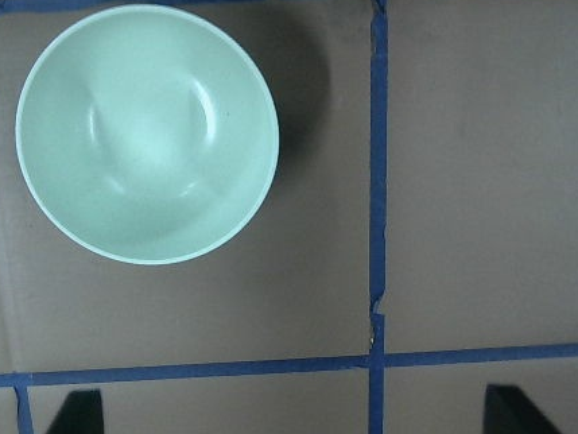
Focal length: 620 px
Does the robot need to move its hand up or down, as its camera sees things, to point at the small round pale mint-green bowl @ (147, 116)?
Up, toward the small round pale mint-green bowl @ (147, 116).
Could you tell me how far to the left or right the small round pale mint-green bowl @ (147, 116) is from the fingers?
Around 6.9 cm to the left.
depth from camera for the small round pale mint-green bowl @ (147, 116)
Depth: 36.5 cm.
